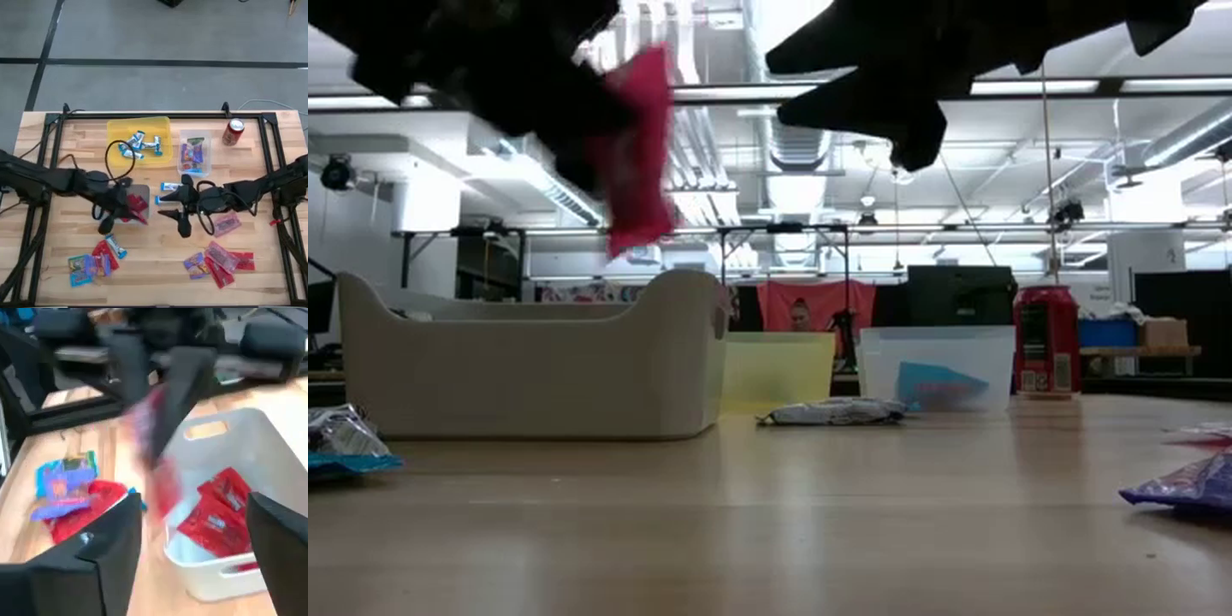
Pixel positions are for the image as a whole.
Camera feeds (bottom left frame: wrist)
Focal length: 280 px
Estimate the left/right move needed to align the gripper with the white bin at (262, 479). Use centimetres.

10.0 cm right

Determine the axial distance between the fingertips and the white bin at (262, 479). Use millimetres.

approx. 225 mm

